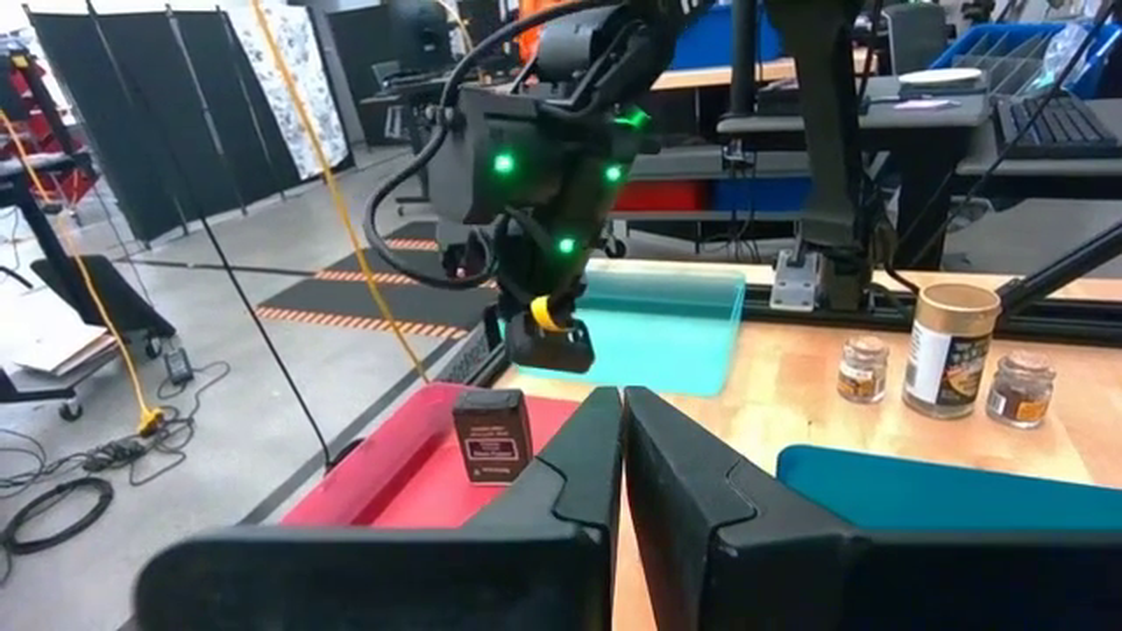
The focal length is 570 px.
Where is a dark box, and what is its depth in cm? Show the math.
Pixel: (488, 412)
Edges: (488, 389), (497, 482)
Apparent span = √((497 - 488)² + (482 - 389)²) = 93 px
Physical span ≈ 8.2 cm
Depth = focal length · physical span / apparent span = 570 · 8.2 / 93 = 50.3 cm
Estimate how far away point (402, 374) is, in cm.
243.2
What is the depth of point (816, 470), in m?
0.403
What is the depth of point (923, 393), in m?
0.510
